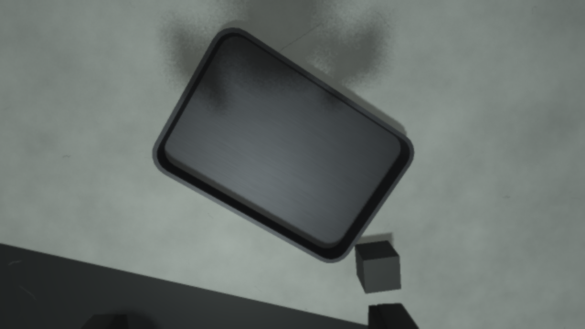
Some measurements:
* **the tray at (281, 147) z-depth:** 0.291 meters
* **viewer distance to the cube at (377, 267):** 0.290 meters
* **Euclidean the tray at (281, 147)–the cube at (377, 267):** 0.126 meters
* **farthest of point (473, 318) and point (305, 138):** Point (473, 318)
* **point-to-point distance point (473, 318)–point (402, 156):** 0.184 meters
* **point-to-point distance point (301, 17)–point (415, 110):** 0.119 meters
